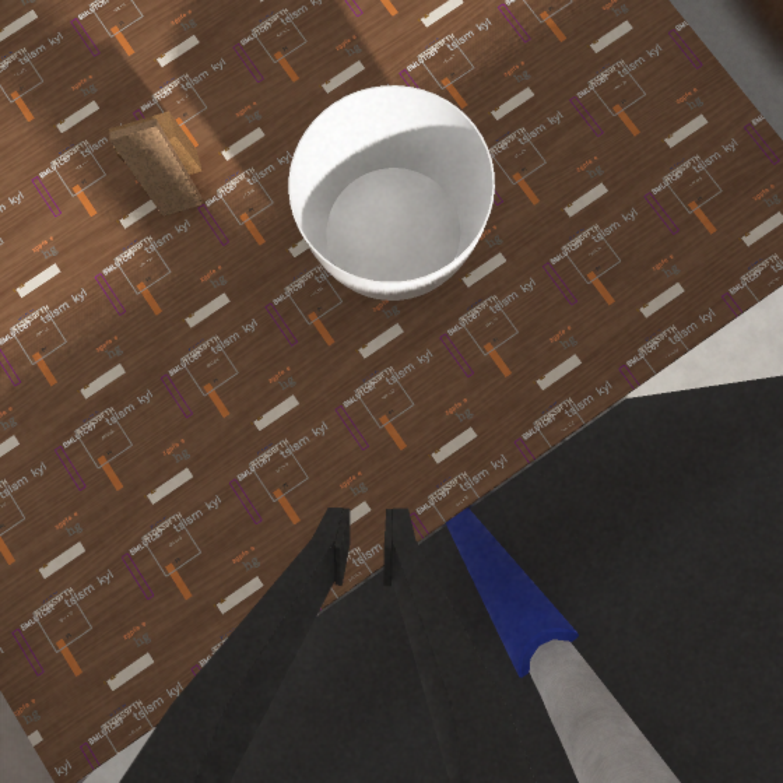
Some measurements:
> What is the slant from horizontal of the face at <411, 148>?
77°.
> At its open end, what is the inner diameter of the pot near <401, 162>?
0.201 meters.
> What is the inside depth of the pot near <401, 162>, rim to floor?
0.122 meters.
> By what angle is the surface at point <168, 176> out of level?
66°.
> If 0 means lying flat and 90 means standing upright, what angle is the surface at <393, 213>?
0°.
